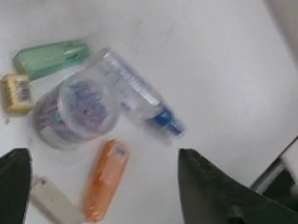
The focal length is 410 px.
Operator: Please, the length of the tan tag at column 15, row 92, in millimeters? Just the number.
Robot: 37
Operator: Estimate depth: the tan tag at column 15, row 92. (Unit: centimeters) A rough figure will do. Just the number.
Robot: 36
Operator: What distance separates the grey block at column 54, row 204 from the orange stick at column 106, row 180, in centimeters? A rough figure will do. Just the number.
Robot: 6
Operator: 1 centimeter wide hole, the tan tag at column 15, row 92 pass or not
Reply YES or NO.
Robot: NO
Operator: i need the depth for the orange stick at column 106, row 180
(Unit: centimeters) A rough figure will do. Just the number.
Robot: 39
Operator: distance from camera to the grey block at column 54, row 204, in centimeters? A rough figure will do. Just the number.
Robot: 35
